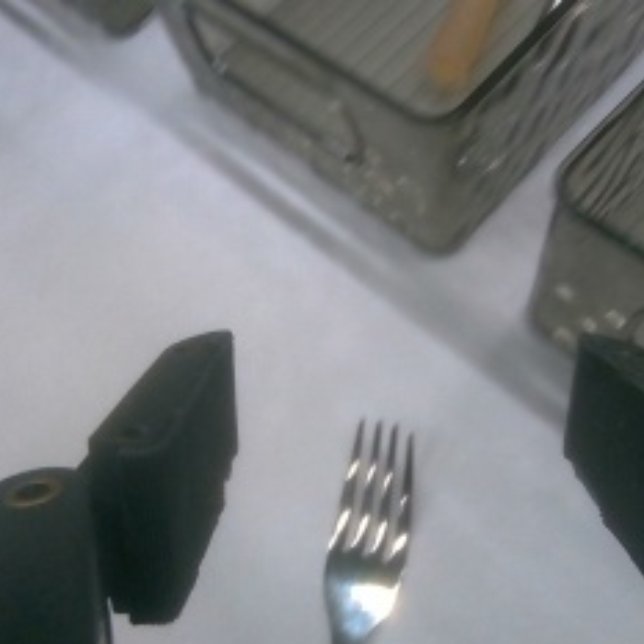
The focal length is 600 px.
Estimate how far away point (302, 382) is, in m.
0.215
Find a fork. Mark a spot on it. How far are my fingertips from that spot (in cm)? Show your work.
Where the fingertips would meet: at (395, 367), depth: about 11.2 cm
Fork: at (371, 534), depth: about 19.1 cm
Ahead = object depth - fingertip depth = 19.1 - 11.2 = 7.9 cm
Right of the fingertips: about -0.1 cm
Down from the fingertips: about 5.8 cm
Total distance = sqrt(ahead^2 + right^2 + down^2) = sqrt(7.9^2 + (-0.1)^2 + 5.8^2) = 9.8 cm
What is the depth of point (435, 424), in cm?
20.3
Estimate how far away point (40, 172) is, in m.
0.270
